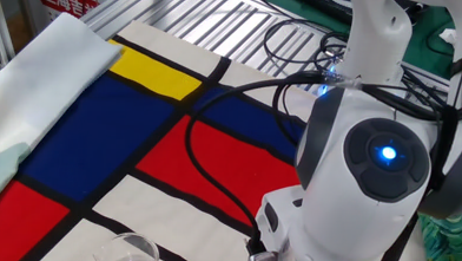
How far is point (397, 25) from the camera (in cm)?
95.5
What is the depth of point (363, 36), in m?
0.970
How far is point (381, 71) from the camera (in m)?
1.014
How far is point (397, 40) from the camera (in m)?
0.963
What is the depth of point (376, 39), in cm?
96.0
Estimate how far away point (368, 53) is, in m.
0.988
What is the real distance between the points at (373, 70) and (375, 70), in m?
0.004
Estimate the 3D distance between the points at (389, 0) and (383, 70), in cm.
12.4
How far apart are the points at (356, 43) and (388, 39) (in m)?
0.064
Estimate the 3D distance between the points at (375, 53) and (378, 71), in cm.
4.1
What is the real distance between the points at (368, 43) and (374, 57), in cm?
3.0
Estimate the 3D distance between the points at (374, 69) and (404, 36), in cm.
8.1
